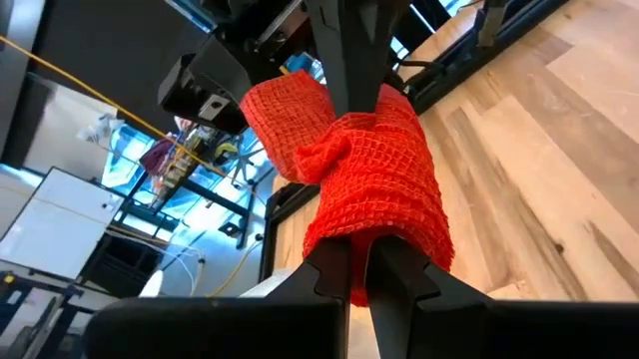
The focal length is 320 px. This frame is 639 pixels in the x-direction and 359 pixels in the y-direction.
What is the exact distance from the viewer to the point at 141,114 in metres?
3.375

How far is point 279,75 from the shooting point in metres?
0.174

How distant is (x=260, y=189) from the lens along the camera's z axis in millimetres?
3141

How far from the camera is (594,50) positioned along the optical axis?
1.126ft

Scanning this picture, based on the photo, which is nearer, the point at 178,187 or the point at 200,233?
the point at 178,187

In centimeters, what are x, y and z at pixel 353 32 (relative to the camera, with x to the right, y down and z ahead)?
(1.2, -5.8, 12.4)

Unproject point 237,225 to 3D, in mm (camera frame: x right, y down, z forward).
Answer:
(-805, 408, 3044)

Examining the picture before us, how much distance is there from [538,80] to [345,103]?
1.227 feet

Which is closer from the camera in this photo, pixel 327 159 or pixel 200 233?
pixel 327 159

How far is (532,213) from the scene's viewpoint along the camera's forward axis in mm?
310

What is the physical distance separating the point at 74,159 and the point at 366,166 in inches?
181.53

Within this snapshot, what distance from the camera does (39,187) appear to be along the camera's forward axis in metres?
3.566

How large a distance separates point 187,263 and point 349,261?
3.987m

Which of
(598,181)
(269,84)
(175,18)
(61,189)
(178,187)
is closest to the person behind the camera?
(269,84)

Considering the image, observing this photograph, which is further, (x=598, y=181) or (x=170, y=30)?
(x=170, y=30)

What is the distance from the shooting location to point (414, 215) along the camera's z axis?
9.1 cm

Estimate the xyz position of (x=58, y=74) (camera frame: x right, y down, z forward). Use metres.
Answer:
(-2.584, -1.063, 3.121)

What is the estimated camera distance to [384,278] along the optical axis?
7.7 cm

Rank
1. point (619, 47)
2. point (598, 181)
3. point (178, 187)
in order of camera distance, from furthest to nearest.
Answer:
1. point (178, 187)
2. point (619, 47)
3. point (598, 181)

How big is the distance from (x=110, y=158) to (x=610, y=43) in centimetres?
439.8

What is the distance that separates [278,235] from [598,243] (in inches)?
21.11

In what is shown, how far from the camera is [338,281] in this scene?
0.216 feet

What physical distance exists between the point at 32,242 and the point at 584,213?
465.0cm
